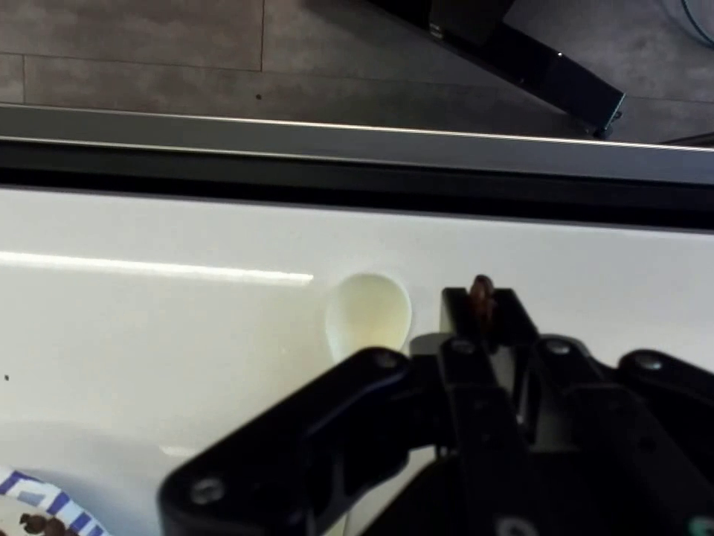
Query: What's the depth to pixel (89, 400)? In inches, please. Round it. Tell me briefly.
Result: 10 inches from the camera.
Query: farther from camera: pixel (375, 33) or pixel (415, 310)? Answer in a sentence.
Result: Pixel (375, 33) is more distant.
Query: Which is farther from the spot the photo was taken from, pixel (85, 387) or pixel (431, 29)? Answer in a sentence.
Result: That would be pixel (431, 29).
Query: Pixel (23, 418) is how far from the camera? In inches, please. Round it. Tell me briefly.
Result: Close to 10 inches.
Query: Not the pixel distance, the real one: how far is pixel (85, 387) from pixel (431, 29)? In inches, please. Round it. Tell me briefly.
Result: Roughly 33 inches.
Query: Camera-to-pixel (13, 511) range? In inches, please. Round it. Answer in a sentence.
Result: I'd say 10 inches.
